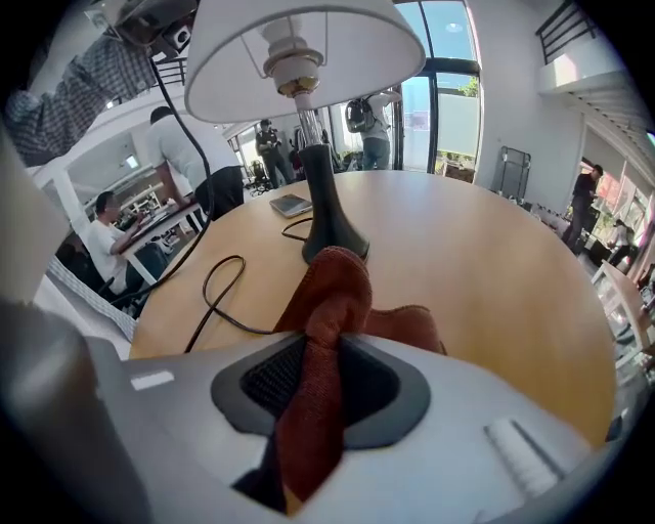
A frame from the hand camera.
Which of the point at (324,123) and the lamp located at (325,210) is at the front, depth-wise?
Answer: The lamp located at (325,210), it seems.
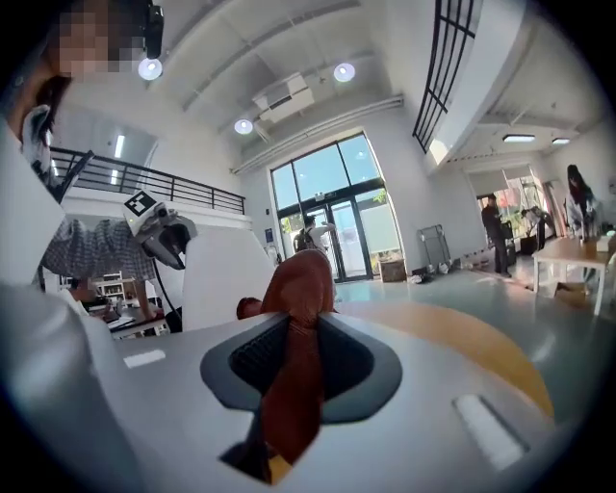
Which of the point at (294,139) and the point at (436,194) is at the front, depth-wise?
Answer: The point at (436,194), it seems.
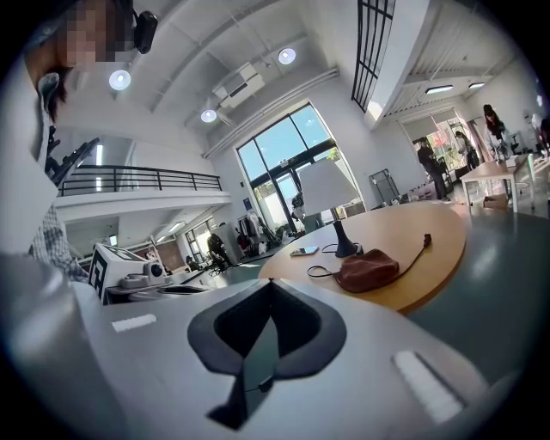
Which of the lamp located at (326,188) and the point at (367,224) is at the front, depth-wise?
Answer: The lamp located at (326,188), it seems.
